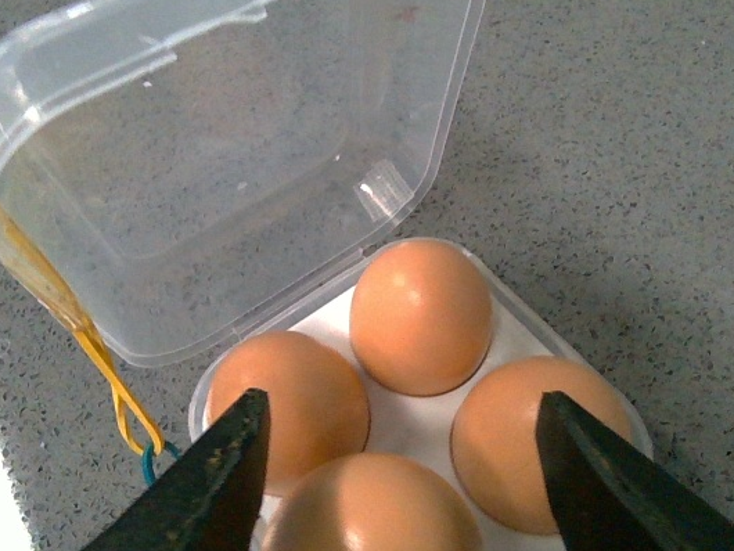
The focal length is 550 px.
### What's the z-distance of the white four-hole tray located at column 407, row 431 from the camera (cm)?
about 15.3 centimetres

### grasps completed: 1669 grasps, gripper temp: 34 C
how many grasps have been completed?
1669 grasps

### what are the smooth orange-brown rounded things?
They look like brown eggs

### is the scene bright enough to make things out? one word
Yes

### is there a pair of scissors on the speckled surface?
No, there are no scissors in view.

